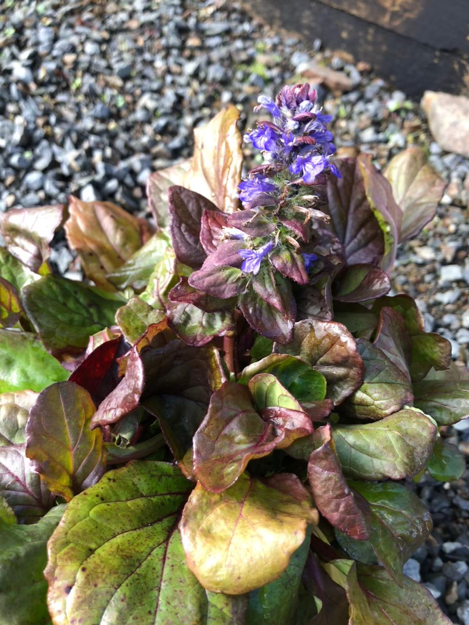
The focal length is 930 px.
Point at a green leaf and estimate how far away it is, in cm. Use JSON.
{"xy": [244, 531], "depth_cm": 35.4}
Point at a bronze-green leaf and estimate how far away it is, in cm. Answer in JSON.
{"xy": [65, 439], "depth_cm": 39.6}
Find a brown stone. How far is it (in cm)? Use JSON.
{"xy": [325, 76], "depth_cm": 73.6}
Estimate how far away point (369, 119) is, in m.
0.726
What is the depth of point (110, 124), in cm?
68.8
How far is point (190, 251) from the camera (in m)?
0.414
